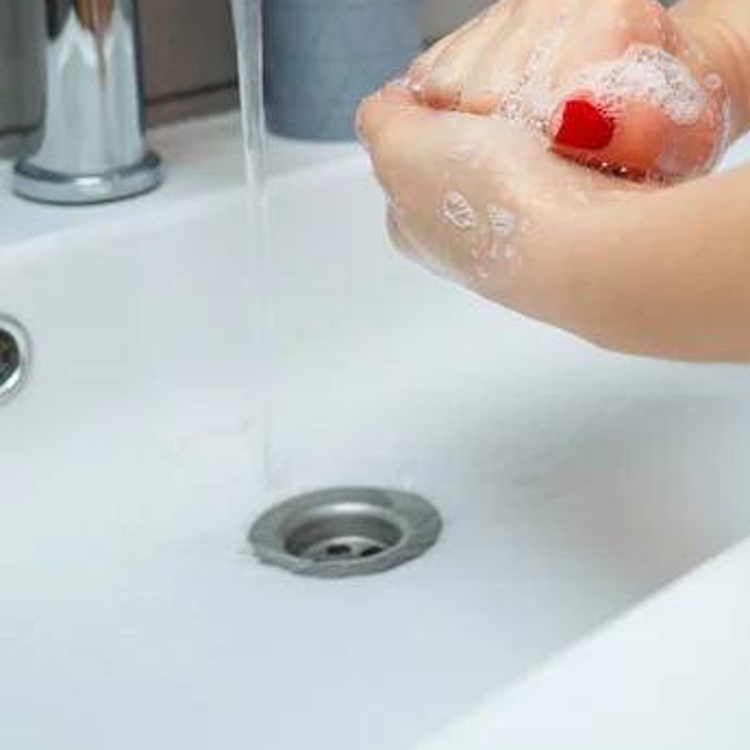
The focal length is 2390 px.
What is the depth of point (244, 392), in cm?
88.3
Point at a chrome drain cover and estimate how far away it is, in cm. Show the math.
Location: (346, 531)
Opposite edges: (248, 540), (440, 522)
Size in pixels = √((440 - 248)² + (540 - 522)²) = 193 px
True size ≈ 6.6 cm
Depth = focal length × true size / size in pixels = 2390 × 6.6 / 193 = 81.7 cm
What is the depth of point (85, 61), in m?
0.87
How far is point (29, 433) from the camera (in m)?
0.83
